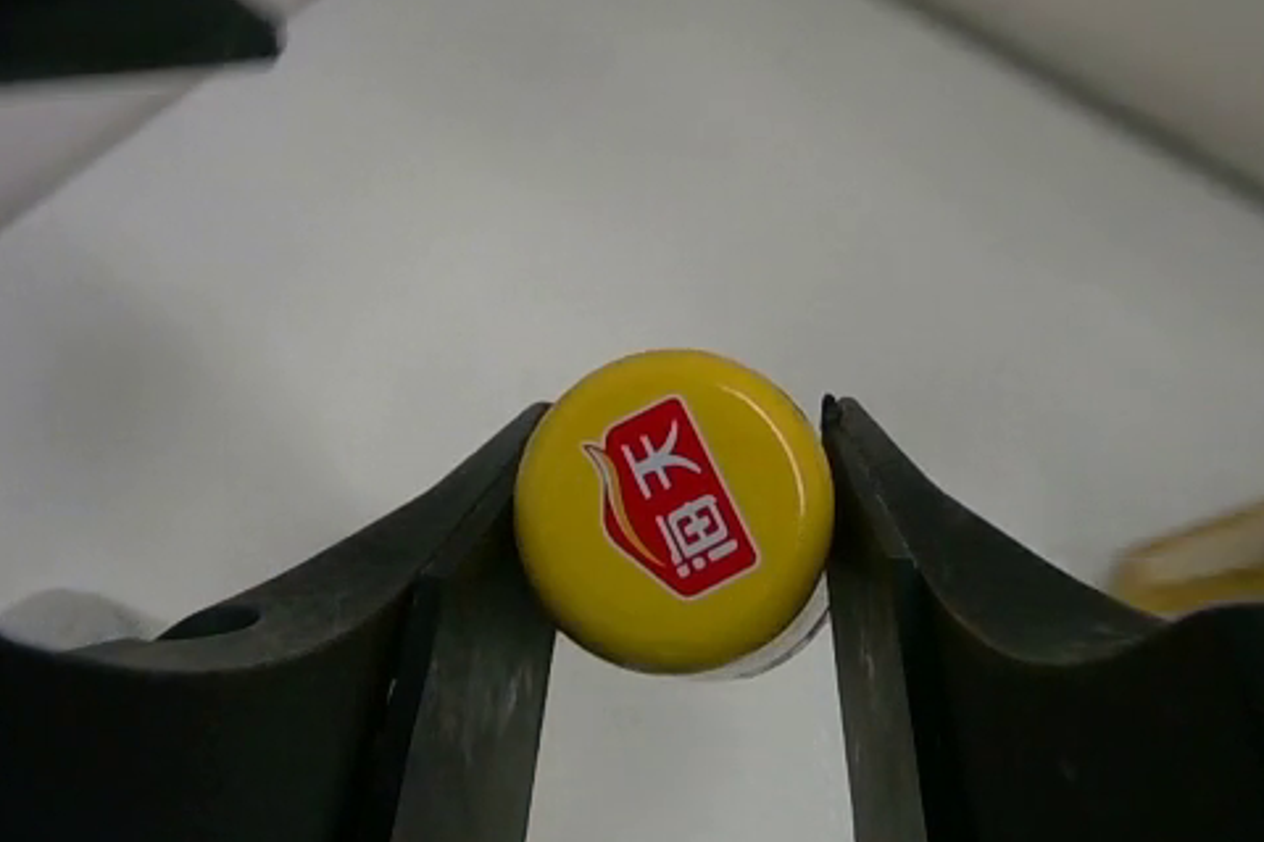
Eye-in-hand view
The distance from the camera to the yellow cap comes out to 10.4 centimeters.
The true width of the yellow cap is 3.2 centimeters.
